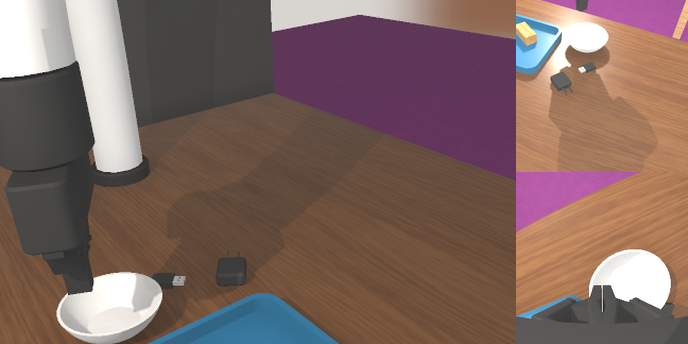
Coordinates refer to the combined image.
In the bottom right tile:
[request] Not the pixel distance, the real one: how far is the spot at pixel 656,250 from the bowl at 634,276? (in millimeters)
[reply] 46 mm
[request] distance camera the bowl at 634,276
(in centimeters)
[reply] 21.3 cm
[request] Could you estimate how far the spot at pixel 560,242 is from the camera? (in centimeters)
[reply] 20.4 cm
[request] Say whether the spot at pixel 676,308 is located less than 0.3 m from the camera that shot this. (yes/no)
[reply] yes
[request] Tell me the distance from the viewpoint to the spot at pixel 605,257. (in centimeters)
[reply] 21.0 cm
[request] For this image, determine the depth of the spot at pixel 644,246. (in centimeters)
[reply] 21.0 cm
